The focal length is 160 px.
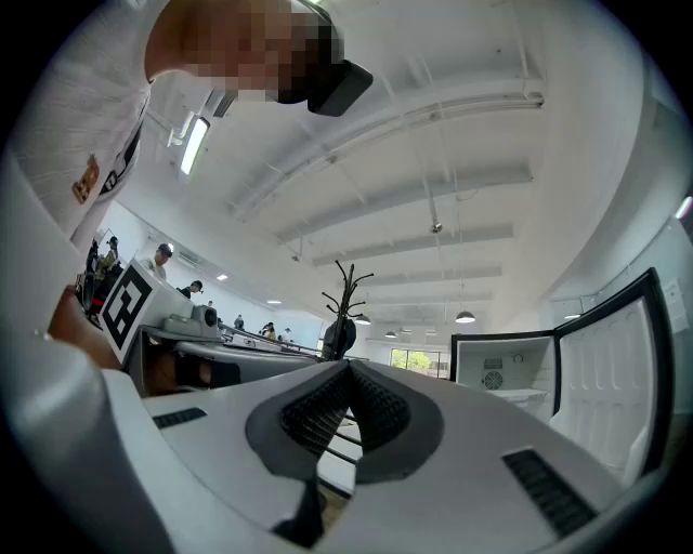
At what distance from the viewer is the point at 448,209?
115.72 inches

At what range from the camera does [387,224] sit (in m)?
3.739

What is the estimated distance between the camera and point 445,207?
2.908 metres

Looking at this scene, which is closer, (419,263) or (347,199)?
(347,199)

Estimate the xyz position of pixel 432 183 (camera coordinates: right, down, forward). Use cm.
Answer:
(158.1, -171.0, 261.2)

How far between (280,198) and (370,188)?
2.157m

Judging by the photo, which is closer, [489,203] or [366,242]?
[489,203]

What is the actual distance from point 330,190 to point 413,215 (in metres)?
1.874

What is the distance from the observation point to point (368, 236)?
4228 millimetres

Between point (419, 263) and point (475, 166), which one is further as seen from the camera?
point (419, 263)

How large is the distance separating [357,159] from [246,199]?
9.634ft

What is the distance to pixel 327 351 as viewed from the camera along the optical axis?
118.2 cm

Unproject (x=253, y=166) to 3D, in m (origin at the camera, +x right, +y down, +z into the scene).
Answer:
(-1.940, -2.253, 2.729)

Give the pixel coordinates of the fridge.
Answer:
(500, 374)

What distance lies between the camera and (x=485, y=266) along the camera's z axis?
155.69 inches

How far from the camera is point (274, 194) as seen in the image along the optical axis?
131.12 inches

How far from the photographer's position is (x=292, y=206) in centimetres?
378.5

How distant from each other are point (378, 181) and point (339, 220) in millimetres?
1325
